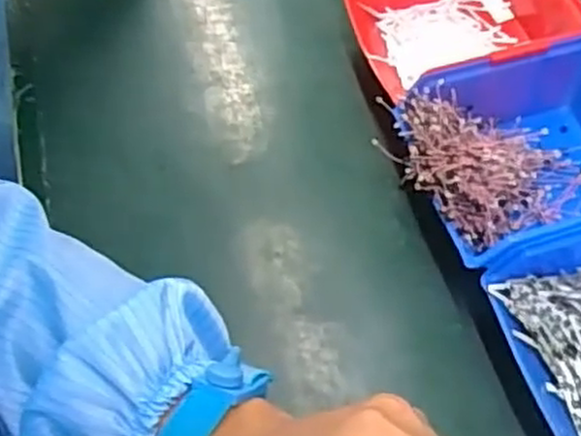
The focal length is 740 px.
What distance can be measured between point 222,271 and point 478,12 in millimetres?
282

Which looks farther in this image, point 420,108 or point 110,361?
point 420,108

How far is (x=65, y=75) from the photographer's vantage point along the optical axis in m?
0.541

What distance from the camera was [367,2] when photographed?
53.5 cm

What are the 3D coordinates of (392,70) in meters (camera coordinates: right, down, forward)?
(0.070, -0.101, 0.509)

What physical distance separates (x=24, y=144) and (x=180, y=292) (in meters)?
0.217

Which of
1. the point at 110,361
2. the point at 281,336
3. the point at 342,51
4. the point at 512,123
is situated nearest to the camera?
the point at 110,361

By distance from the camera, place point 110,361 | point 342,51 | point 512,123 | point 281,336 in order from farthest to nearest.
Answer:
1. point 342,51
2. point 512,123
3. point 281,336
4. point 110,361

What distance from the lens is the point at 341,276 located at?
458 mm

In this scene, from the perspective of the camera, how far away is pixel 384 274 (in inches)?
18.10

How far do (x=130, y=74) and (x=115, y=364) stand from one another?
276mm

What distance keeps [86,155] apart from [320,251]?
17.2 cm

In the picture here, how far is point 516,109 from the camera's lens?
1.596 ft

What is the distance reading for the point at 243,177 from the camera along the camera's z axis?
0.493 meters

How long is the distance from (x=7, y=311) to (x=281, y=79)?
0.863ft

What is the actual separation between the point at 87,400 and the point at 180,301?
61 mm

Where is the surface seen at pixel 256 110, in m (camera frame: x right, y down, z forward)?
(-0.024, -0.076, 0.525)

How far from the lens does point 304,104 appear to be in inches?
20.68

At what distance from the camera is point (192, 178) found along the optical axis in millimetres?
491

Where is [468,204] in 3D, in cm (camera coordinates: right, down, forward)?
(10.5, -0.8, 43.8)

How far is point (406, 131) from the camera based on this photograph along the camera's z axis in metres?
0.442

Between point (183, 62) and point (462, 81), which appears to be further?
point (183, 62)

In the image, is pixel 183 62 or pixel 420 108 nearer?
pixel 420 108
